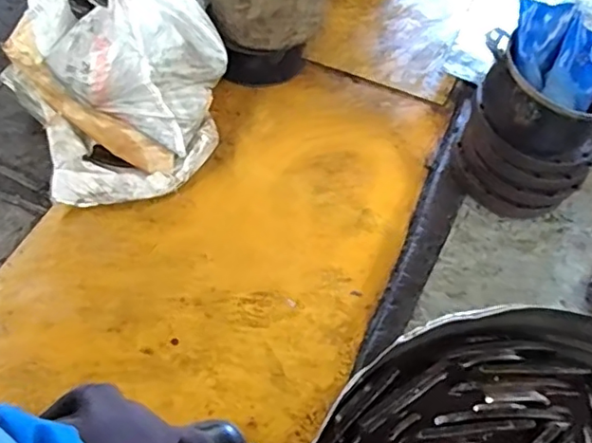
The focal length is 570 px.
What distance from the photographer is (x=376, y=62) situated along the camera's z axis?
1505mm

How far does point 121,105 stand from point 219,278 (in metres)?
0.42

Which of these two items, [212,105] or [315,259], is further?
[212,105]

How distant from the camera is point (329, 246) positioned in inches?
46.33

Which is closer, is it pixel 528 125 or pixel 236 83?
pixel 528 125

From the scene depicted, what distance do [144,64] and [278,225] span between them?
0.44 metres

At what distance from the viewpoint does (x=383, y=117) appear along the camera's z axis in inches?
55.34

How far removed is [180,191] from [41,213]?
11.43 inches

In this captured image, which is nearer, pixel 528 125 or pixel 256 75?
pixel 528 125

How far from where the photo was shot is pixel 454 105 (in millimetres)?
1451

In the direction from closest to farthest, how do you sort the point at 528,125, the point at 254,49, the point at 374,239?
1. the point at 528,125
2. the point at 374,239
3. the point at 254,49

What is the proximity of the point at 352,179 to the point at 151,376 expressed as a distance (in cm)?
61.1

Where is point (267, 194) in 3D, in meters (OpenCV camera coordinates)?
(-0.067, -0.057, 1.239)

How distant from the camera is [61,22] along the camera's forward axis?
1.14 metres

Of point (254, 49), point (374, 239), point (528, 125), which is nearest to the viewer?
point (528, 125)

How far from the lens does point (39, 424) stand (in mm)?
323

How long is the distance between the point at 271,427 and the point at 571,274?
2.248 feet

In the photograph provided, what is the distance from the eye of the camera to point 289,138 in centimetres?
134.2

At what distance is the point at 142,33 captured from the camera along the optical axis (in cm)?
116.4

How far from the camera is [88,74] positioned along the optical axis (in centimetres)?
113.8

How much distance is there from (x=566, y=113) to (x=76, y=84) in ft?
3.06

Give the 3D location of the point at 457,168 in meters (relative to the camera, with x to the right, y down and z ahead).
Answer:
(0.341, -0.112, 1.248)

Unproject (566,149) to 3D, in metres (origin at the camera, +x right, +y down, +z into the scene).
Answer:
(0.509, -0.135, 1.121)
